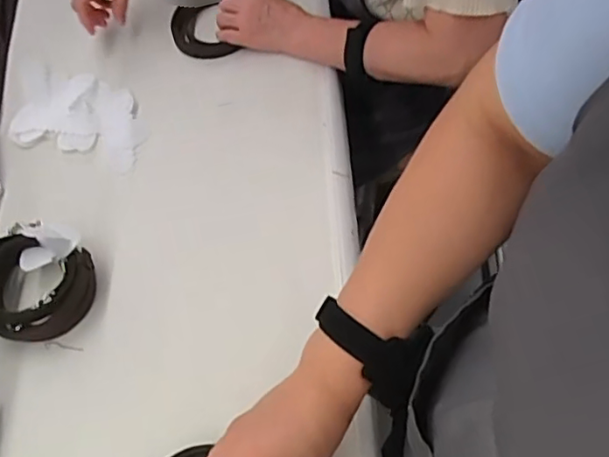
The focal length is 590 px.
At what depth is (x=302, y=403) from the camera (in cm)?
40.0

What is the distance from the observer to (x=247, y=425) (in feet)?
1.360

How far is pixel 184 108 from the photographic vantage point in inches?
27.61

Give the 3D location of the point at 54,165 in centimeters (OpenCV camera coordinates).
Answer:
(-28.9, -7.2, 66.7)

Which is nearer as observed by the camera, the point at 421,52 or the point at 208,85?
the point at 421,52

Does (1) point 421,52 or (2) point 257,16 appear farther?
(2) point 257,16

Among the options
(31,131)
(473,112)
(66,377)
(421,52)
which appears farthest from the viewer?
(31,131)

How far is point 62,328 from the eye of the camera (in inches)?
21.18

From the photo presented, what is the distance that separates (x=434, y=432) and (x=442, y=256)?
0.363 ft

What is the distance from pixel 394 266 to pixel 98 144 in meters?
0.420

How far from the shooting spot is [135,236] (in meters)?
0.640

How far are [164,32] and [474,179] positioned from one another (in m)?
0.538

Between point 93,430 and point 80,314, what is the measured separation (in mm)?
109

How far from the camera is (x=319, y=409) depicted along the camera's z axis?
39.6 centimetres

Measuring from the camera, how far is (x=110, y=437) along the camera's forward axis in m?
0.528

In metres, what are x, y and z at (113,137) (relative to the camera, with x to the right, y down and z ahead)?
(-0.222, -0.104, 0.675)

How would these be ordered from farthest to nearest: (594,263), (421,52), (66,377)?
(421,52) > (66,377) > (594,263)

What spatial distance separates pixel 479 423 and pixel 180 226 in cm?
41.3

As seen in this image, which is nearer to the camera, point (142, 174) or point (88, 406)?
point (88, 406)

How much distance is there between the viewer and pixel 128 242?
63.7cm

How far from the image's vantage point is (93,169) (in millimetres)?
665

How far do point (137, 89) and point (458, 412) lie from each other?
1.768ft

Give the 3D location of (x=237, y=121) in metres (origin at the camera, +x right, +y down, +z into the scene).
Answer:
(-0.080, -0.124, 0.696)
